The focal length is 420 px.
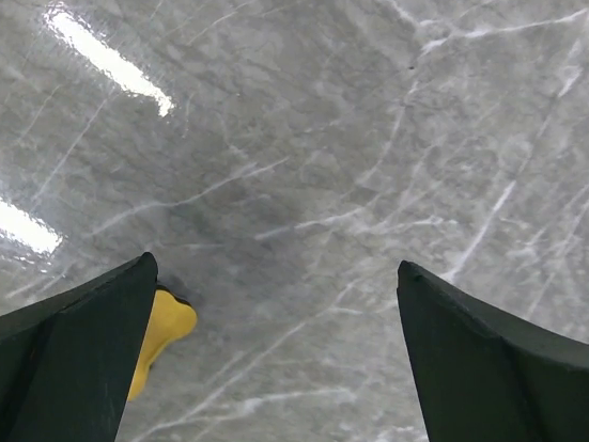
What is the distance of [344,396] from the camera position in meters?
0.34

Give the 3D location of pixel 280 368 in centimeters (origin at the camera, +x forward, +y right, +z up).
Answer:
(31.5, -1.0, -11.2)

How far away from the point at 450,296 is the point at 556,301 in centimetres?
38.5

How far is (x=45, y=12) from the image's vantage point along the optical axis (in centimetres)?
21.4

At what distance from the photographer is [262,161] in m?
0.27

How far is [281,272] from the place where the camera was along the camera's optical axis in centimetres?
29.7

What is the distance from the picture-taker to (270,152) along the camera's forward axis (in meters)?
0.27

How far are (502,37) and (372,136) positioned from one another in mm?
134

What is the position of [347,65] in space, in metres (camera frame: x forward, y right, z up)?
(0.279, 0.036, 0.104)

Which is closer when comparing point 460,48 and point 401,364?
point 460,48

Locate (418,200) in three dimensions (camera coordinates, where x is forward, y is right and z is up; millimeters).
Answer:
(325, 96, 16)

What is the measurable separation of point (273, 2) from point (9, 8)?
5.56 inches

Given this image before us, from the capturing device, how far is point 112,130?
23.8cm

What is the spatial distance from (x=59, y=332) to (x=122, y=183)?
17.3 centimetres

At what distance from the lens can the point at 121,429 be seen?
0.921ft

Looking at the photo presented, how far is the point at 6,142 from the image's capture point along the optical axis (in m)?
0.22

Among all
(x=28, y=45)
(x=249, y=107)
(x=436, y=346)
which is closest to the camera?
(x=436, y=346)

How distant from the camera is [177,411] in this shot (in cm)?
29.3

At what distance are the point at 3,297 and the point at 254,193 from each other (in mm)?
159

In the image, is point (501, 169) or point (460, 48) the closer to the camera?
point (460, 48)

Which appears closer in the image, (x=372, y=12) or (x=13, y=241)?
(x=13, y=241)

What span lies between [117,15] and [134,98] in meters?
0.04

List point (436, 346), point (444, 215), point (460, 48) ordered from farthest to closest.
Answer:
1. point (444, 215)
2. point (460, 48)
3. point (436, 346)
